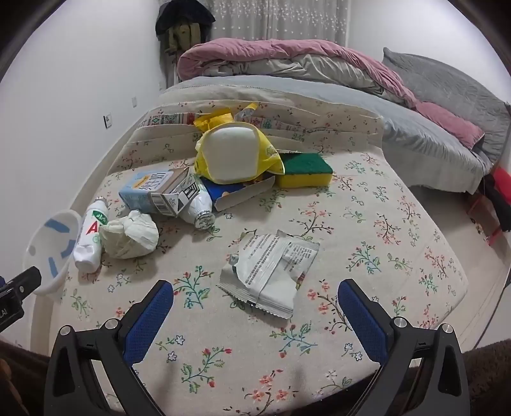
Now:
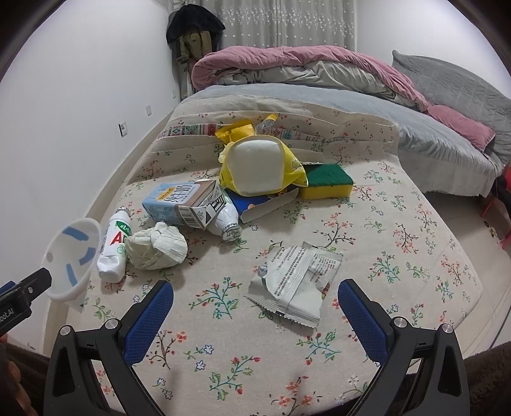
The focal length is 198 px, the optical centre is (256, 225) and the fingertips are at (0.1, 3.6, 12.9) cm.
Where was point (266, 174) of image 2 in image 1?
[241, 161]
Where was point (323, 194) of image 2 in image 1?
[301, 183]
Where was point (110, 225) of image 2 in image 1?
[87, 214]
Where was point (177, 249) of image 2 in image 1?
[148, 237]
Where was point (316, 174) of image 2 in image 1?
[294, 162]
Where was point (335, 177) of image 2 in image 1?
[314, 166]
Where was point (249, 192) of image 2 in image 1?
[224, 180]
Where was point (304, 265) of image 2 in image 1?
[277, 253]
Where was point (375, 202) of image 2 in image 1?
[355, 192]
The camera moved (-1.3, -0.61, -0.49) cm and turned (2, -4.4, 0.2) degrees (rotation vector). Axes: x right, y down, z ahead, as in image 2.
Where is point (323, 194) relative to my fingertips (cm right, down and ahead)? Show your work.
In image 1: (301, 183)
Lens distortion: small
With the camera's turn undone = (301, 183) rotated by (-2, 4.4, -0.2) degrees = (317, 189)
Disparity in x = 317 − 323 = -6 px, too small to triangulate
Depth by eye ≈ 27.8 cm
Right of the camera ≈ 9.9 cm
Down from the camera ≈ -4.6 cm
From the fingertips = (right, down, depth) − fingertips = (9.9, -4.6, 27.8) − (0.1, 3.6, 12.9) = (9.8, -8.2, 14.9) cm
Would the fingertips close on that exact spot? no
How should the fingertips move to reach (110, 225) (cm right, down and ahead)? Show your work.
In image 1: (87, 214)
Lens distortion: too large to triangulate
Depth by eye ≈ 21.3 cm
Right of the camera ≈ -19.6 cm
Down from the camera ≈ -0.1 cm
From the fingertips = (right, down, depth) − fingertips = (-19.6, -0.1, 21.3) − (0.1, 3.6, 12.9) = (-19.7, -3.7, 8.4) cm
Would the fingertips close on that exact spot? no
